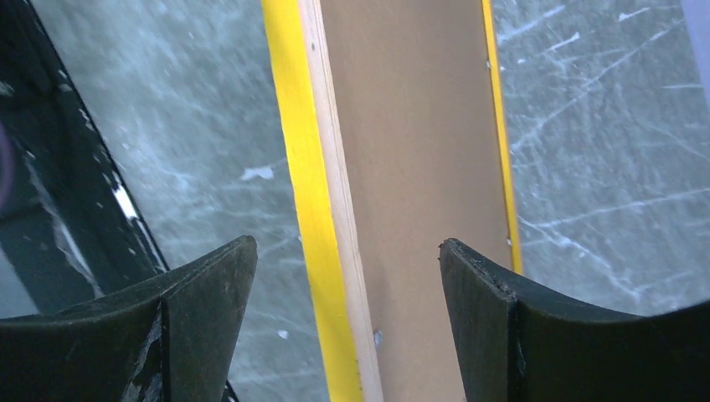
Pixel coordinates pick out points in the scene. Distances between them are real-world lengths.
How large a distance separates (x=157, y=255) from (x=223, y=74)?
0.642 feet

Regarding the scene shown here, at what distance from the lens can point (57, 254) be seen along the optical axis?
1.128ft

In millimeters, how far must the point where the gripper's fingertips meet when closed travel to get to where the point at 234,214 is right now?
263

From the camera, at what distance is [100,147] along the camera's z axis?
0.349m

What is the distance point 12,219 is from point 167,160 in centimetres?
14.4

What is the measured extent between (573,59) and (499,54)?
102 mm

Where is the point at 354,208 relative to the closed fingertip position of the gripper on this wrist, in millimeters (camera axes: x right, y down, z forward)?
(3, -15, 3)

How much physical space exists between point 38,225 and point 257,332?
0.760 ft

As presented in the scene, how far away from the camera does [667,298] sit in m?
0.500

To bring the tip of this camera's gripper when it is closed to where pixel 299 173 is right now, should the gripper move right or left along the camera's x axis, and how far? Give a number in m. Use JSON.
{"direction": "left", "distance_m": 0.019}

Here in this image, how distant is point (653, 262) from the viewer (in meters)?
0.491

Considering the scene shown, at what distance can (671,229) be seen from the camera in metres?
0.493

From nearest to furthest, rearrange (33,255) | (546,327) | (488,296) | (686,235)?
(546,327)
(488,296)
(33,255)
(686,235)

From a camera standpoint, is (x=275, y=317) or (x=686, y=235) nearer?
(x=275, y=317)

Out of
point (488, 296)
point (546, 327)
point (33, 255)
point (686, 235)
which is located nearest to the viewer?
point (546, 327)

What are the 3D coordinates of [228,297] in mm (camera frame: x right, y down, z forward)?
(-43, 32, 119)

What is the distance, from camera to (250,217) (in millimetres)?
382

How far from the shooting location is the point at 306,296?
1.312 feet

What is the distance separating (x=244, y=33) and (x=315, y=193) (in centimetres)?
29.9

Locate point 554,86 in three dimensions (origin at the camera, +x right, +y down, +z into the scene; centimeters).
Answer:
(23.7, -13.8, 44.3)

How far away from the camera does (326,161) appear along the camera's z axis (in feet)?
0.463

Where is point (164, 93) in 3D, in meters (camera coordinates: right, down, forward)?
(-0.196, -0.105, 0.358)

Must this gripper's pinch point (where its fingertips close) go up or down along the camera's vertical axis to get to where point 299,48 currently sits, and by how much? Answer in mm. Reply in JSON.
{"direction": "up", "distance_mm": 76}

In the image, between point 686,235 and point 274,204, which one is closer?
point 274,204

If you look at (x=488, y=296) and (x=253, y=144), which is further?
(x=253, y=144)

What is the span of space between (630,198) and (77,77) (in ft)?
2.140

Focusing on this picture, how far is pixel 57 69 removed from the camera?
13.26 inches
